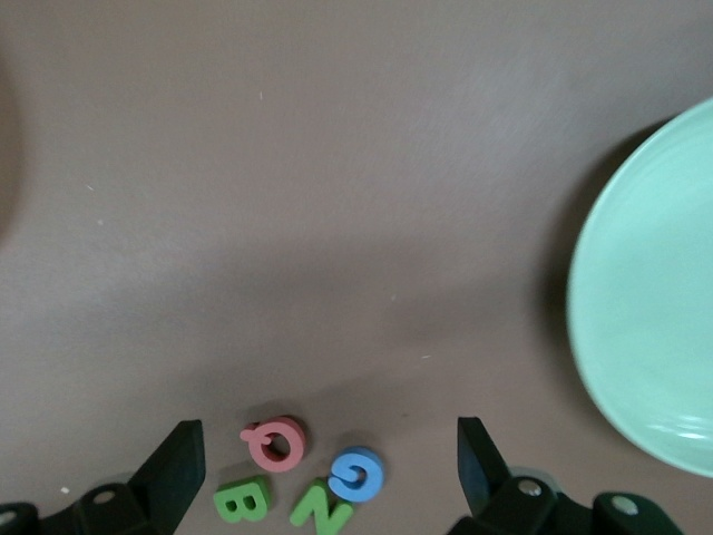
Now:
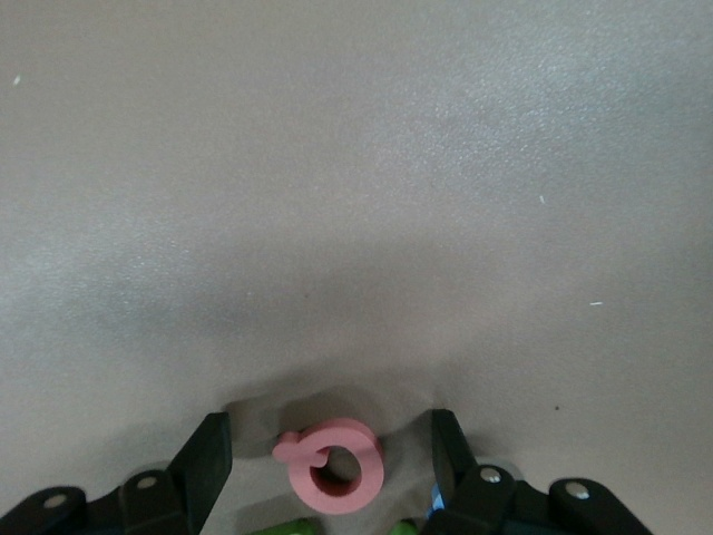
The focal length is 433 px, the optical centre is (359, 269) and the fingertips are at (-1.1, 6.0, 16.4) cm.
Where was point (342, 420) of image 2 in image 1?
[280, 418]
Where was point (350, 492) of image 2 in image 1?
[284, 459]
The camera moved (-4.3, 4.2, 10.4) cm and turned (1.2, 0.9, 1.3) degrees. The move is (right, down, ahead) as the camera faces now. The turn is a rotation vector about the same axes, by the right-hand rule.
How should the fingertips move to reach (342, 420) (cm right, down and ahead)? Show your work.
Match in image 1: (280, 418)
Lens distortion: small
With the camera's turn undone = (280, 418) rotated by (-1.2, -0.9, -1.3) degrees = (276, 431)
Disparity in x = 276 - 342 = -66 px
Pixels from centre = 276 - 359 = -83 px
Depth = (focal length · move right - pixels from centre · move ahead) / disparity = (433 · (-4.3) - (-83) · 10.4) / (-66) = (-1861.9 - (-863.2)) / (-66) = -998.7 / (-66) = 15.1 cm
Right of the camera = (x - centre x) · depth / focal length = (342 - 359) · 15.1 / 433 = -0.6 cm
Down from the camera = (y - centre y) · depth / focal length = (420 - 269) · 15.1 / 433 = 5.3 cm
From the fingertips = (right, down, depth) - fingertips = (-0.6, 5.3, 15.1) - (-1.1, 6.0, 16.4) = (0.5, -0.7, -1.3) cm
If I closed now, would that point be between the fingertips? yes
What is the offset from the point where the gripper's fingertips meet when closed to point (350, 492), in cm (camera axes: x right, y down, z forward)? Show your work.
Match in image 1: (284, 459)
Lens distortion: small
With the camera's turn undone = (284, 459) rotated by (-1.2, -0.9, -1.3) degrees = (281, 472)
Disparity in x = 281 - 350 = -69 px
Pixels from centre = 281 - 359 = -78 px
Depth = (focal length · move right - pixels from centre · move ahead) / disparity = (433 · (-4.3) - (-78) · 10.4) / (-69) = (-1861.9 - (-811.2)) / (-69) = -1050.7 / (-69) = 15.2 cm
Right of the camera = (x - centre x) · depth / focal length = (350 - 359) · 15.2 / 433 = -0.3 cm
Down from the camera = (y - centre y) · depth / focal length = (492 - 269) · 15.2 / 433 = 7.8 cm
From the fingertips = (right, down, depth) - fingertips = (-0.3, 7.8, 15.2) - (-1.1, 6.0, 16.4) = (0.8, 1.8, -1.2) cm
If I closed now, would that point be between the fingertips? maybe
